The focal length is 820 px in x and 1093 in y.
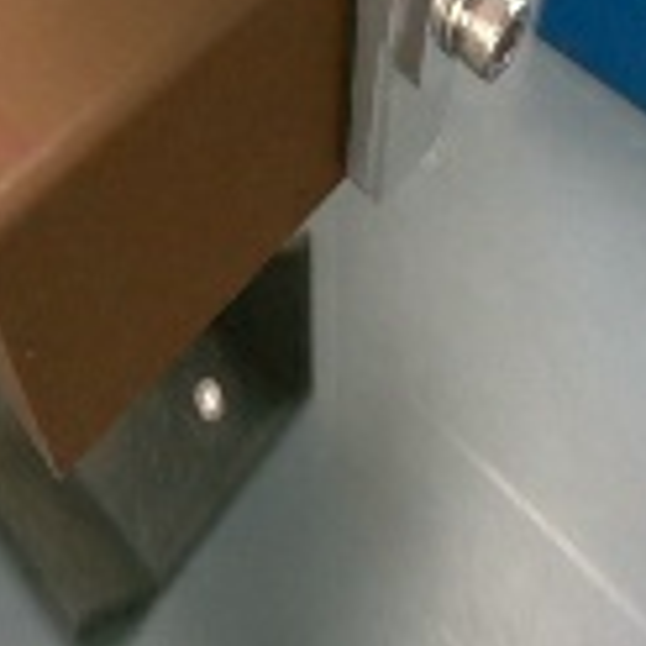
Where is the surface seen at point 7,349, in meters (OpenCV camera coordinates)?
(-0.037, 0.002, 0.096)

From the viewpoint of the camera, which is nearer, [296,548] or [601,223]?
[296,548]

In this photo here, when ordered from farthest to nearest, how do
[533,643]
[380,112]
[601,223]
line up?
[601,223]
[533,643]
[380,112]

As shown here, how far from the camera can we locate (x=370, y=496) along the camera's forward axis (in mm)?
294

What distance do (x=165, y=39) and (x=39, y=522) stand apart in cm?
19.0

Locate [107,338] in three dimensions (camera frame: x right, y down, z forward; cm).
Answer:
(-2.9, 0.2, 11.0)

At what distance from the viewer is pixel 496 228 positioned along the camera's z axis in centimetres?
34.1

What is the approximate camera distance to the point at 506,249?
0.34 metres

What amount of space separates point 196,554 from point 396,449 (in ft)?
0.25

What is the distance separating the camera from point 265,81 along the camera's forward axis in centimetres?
11.0

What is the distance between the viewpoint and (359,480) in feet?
0.97

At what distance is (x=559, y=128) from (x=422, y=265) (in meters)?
0.09

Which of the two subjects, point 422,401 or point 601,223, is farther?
point 601,223

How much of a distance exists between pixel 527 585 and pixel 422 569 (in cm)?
3.5

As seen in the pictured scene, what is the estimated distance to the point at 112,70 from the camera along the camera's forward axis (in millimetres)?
93

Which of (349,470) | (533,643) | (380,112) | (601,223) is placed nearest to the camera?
(380,112)

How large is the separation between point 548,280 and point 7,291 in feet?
0.89

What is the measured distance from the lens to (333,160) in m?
0.14

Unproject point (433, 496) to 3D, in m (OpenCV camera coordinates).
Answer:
(0.038, 0.045, 0.294)

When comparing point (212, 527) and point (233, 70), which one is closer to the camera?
point (233, 70)

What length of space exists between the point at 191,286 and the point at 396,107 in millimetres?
37

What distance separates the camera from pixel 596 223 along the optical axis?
1.122 feet

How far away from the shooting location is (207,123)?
10.5 centimetres
